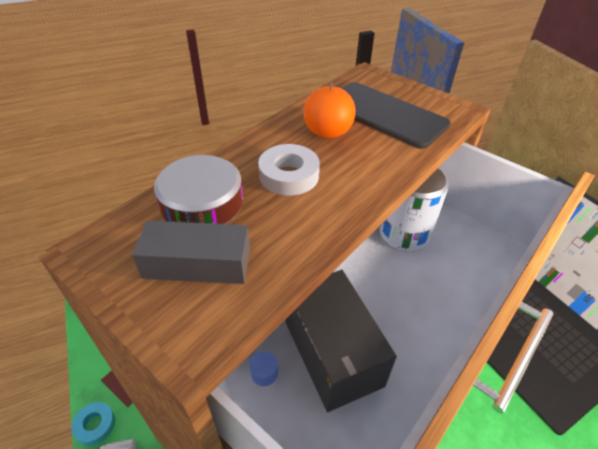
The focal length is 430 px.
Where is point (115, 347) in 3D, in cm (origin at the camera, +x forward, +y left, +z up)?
(38.8, 16.5, -11.1)

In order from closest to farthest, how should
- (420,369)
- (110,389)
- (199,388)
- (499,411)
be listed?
1. (199,388)
2. (499,411)
3. (420,369)
4. (110,389)

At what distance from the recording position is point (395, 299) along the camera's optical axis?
1.837 ft

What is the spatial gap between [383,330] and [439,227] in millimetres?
207

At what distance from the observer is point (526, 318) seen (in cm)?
92.4

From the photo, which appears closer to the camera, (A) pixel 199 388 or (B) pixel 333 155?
(A) pixel 199 388

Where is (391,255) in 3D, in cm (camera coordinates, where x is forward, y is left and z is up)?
(61.2, -13.2, -4.4)

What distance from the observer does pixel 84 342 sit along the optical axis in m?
0.88

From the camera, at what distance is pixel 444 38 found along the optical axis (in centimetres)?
207.9

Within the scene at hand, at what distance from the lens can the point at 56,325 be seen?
5.314 feet

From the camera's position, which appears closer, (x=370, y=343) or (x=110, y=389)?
(x=370, y=343)

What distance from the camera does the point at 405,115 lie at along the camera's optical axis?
0.56 meters

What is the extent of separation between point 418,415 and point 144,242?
0.33 metres

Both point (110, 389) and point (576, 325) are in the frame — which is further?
point (576, 325)

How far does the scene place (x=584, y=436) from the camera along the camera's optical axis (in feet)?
2.53

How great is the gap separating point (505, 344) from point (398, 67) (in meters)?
1.98

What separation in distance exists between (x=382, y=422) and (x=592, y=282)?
70.9 cm

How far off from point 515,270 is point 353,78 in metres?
0.36

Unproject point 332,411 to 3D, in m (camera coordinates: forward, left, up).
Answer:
(0.460, -0.035, -0.199)

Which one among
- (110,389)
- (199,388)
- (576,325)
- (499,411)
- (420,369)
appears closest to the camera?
(199,388)

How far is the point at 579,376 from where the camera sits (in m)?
0.83

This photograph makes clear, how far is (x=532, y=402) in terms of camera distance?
31.46 inches

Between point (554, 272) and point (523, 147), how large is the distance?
1.199 feet
